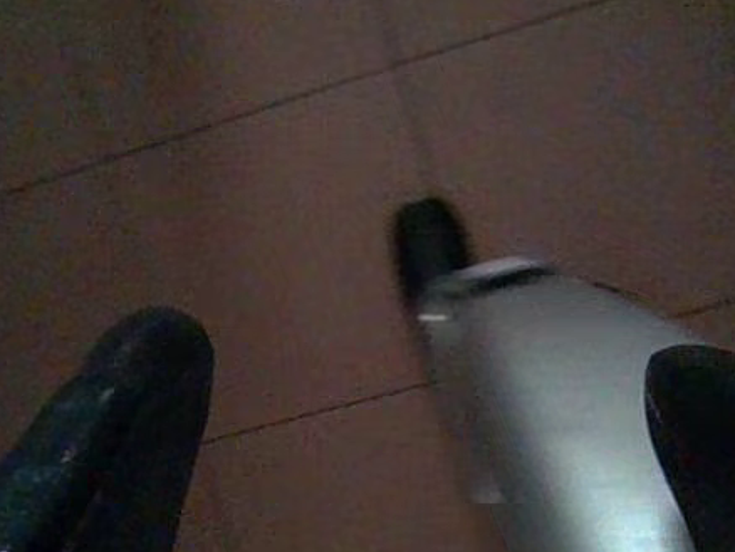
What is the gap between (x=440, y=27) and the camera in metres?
0.608

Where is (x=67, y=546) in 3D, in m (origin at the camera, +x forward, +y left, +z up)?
(0.060, 0.027, -0.024)

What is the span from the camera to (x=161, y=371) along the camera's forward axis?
0.081 m

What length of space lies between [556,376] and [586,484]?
4.0cm

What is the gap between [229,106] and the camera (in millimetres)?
648

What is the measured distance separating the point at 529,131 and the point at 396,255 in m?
0.161

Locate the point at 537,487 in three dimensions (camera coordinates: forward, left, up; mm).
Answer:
(136, -35, -43)

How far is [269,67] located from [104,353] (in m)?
0.585

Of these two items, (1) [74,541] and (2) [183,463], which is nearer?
(1) [74,541]

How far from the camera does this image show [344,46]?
618 mm

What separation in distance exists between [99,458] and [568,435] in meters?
0.103

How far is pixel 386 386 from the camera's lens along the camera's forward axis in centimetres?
63.0

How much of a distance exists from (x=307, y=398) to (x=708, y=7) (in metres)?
0.491

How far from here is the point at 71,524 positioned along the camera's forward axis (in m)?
0.061

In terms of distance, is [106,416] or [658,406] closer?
[106,416]

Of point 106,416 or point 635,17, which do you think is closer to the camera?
point 106,416

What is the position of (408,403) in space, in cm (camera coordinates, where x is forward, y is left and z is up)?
(62.3, -3.8, -11.8)

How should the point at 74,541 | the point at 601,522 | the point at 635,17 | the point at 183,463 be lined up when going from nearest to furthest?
the point at 74,541 < the point at 183,463 < the point at 601,522 < the point at 635,17

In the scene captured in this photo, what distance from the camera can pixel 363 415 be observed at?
0.637m

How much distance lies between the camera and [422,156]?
622mm

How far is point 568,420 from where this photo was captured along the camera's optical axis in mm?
145

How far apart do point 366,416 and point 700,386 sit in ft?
1.856

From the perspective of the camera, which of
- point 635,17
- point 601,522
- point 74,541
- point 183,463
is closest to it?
point 74,541
